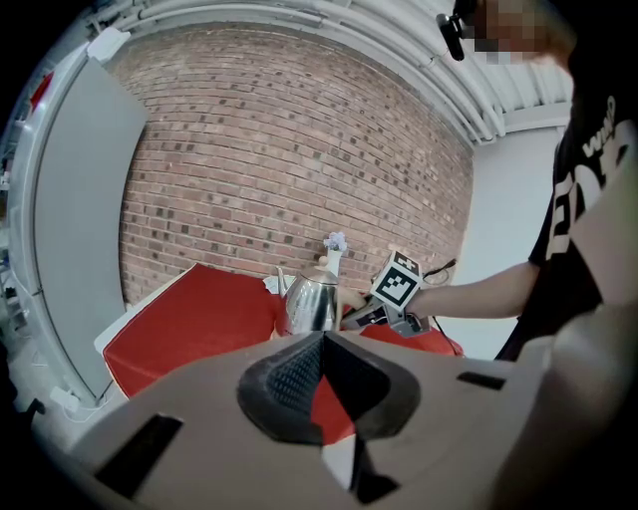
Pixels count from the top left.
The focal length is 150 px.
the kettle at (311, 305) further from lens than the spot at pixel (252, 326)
No.

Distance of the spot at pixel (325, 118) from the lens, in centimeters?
I'd estimate 67.9 cm.

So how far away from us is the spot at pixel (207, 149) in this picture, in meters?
I'd estimate 0.560 m.

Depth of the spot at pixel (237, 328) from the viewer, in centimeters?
36.7 cm.

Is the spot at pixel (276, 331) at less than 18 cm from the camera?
No.

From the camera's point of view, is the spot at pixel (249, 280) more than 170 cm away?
No.

